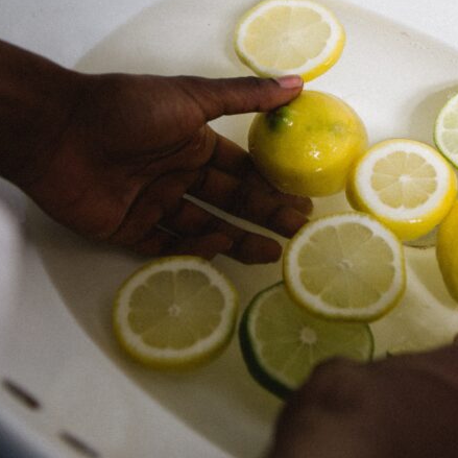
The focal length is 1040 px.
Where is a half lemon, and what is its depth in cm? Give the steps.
Pixel: (175, 313)
Edges: (113, 331), (236, 295)
Apparent size = sqrt((236 - 113)^2 + (331 - 295)^2) = 128 px
Real size: about 6.2 cm
Distance = focal length * real size / apparent size = 1040 * 6.2 / 128 = 50.4 cm
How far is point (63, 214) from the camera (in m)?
0.510
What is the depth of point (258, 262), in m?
0.543
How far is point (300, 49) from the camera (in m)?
0.587
